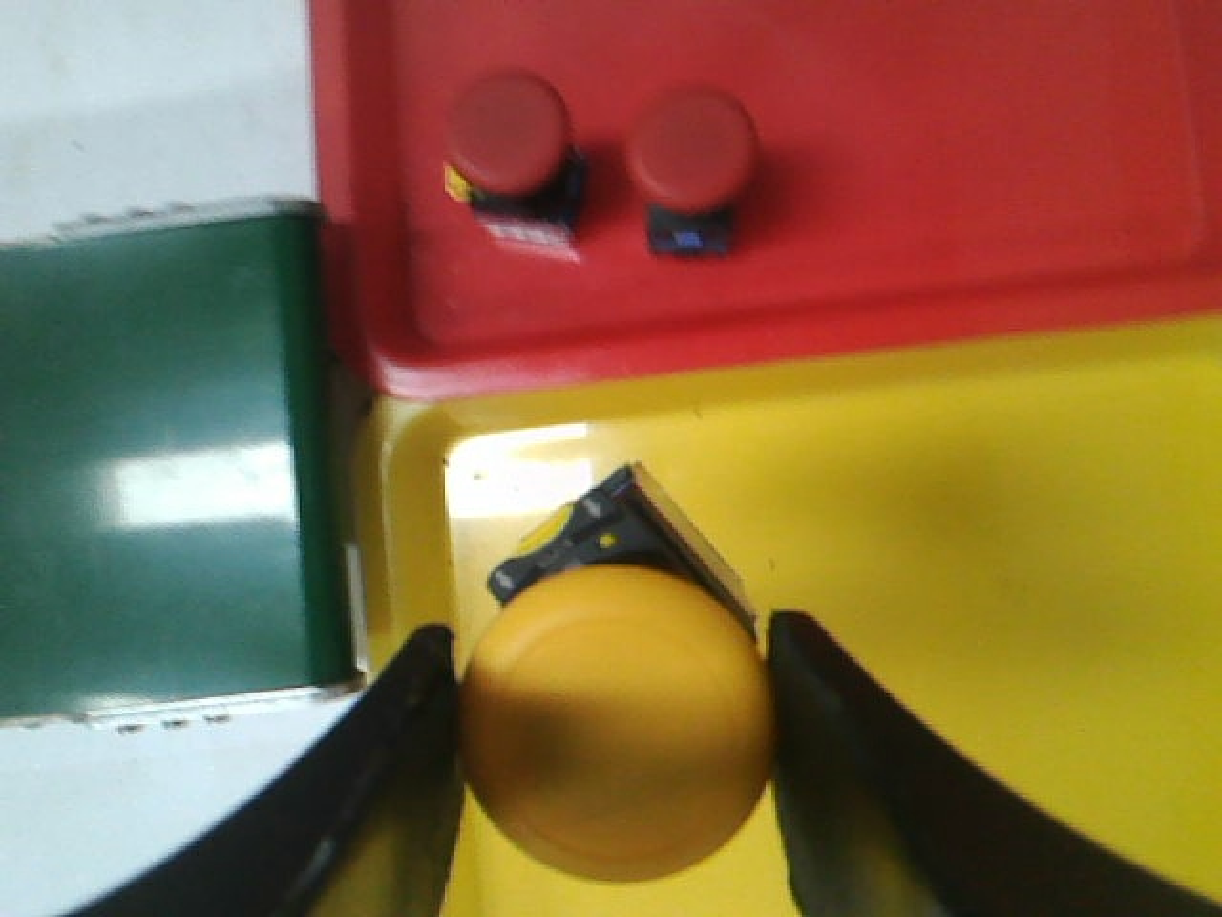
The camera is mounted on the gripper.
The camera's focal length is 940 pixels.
Can you tell whether the yellow button is broader than 1 cm?
Yes
Need depth of the yellow tray at <993, 574> from the camera. No need to be exact.
33 cm
How far away does the yellow button sit from the point where this was shot? No need to be exact.
10 cm
